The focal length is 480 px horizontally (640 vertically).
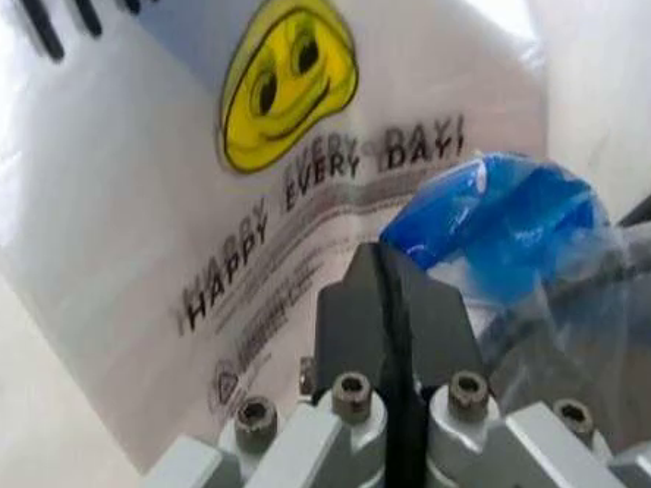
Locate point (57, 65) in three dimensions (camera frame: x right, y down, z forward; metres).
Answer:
(-0.108, -0.054, 0.197)

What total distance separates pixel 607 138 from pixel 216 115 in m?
0.431

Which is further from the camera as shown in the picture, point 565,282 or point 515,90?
point 515,90

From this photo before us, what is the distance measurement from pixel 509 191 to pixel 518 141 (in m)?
0.163

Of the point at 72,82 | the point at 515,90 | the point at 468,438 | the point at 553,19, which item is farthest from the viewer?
the point at 553,19

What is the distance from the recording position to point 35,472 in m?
0.311

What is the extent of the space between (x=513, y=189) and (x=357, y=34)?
0.150m

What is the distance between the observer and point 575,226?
0.496ft

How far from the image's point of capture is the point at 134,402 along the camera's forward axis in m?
0.263

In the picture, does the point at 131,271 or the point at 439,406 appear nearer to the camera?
the point at 439,406

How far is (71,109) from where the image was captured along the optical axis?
20.3cm

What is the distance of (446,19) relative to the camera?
259mm

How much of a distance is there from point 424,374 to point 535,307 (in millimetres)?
68

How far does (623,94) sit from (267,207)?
1.307 feet

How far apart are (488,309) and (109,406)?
0.667 feet

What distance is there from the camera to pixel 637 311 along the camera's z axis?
0.158 metres

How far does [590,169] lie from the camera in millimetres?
500

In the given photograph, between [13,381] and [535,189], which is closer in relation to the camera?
[535,189]

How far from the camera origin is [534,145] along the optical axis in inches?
11.63

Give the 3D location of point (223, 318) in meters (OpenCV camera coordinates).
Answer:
(-0.064, 0.035, 0.299)

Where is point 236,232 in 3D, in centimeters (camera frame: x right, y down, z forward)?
(-5.3, -0.5, 28.7)

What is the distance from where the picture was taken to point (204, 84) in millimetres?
242

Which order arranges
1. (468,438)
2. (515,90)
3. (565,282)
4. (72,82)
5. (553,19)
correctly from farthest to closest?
(553,19), (515,90), (72,82), (565,282), (468,438)
